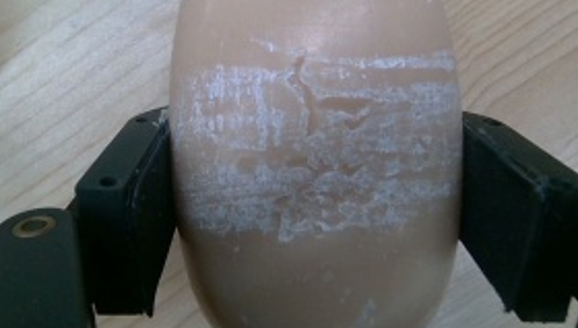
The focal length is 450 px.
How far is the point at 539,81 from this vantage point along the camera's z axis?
0.409 feet

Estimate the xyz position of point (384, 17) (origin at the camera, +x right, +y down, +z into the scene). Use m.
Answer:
(0.015, -0.023, 0.069)

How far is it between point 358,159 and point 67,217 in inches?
1.81

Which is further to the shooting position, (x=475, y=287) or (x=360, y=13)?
(x=475, y=287)

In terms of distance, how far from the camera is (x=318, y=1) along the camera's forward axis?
6.8 cm

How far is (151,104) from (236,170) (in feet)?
0.203

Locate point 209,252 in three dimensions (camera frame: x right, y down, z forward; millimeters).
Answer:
(-14, 15, 77)

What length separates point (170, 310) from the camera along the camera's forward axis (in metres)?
0.131

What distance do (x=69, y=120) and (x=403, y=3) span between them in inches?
3.77

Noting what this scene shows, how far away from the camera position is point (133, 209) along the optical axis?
66mm

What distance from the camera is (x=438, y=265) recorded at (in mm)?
80

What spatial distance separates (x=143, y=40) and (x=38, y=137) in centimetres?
4.1

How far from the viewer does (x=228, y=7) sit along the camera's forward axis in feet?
0.229

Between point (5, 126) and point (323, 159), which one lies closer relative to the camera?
point (323, 159)

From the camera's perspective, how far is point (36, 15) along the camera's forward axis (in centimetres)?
11.6

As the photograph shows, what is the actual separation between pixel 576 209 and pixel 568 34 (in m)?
0.078

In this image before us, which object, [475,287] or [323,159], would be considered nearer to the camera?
[323,159]

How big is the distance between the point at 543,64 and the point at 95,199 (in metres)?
0.119

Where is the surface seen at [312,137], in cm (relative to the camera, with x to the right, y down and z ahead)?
(0.3, -0.4, 6.8)

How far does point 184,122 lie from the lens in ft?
0.239

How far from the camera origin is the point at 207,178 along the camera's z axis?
7.3 centimetres
